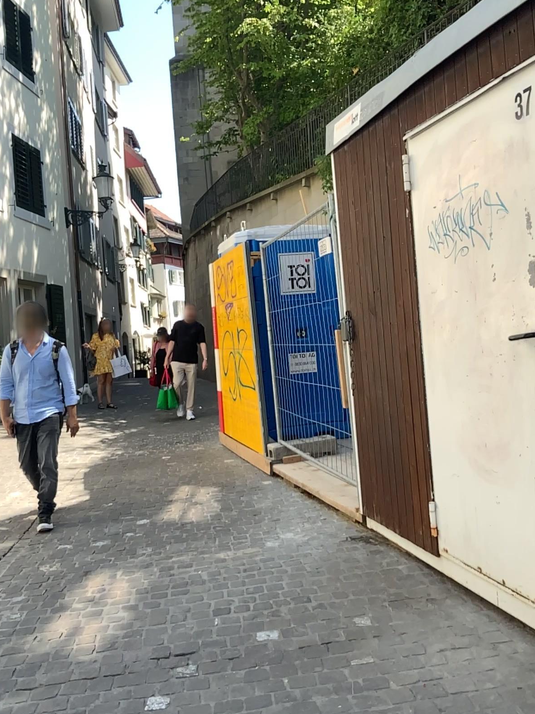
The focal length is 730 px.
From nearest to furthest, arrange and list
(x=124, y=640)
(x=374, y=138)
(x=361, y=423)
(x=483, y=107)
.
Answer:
(x=483, y=107), (x=124, y=640), (x=374, y=138), (x=361, y=423)

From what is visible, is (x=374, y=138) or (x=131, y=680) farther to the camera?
(x=374, y=138)

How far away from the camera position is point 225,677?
278cm

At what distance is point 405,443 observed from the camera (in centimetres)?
377

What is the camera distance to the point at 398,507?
391 centimetres

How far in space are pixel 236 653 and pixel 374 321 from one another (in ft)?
5.92

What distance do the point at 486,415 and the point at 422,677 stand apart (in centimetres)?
104

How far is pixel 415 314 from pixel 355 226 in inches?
31.6

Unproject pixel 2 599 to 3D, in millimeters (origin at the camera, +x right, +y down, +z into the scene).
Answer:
(-1418, 1297, 3916)

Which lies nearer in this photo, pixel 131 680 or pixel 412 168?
pixel 131 680

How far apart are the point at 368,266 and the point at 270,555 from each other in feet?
5.69

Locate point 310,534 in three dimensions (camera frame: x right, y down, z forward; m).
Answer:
(0.27, 1.11, 4.51)

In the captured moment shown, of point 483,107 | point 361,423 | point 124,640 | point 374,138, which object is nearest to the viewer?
point 483,107

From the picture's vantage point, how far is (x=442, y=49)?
3.03 m

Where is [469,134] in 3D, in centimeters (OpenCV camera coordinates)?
(81, -89, 290)

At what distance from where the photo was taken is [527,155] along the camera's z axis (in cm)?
254

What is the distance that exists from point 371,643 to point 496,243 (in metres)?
1.68

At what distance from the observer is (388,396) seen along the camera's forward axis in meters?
3.81

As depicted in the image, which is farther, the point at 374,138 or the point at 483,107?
the point at 374,138

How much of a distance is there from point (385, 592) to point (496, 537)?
72cm

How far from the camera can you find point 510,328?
9.02 ft

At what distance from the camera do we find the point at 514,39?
8.43 ft

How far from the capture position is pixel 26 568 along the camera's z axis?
4.39 m
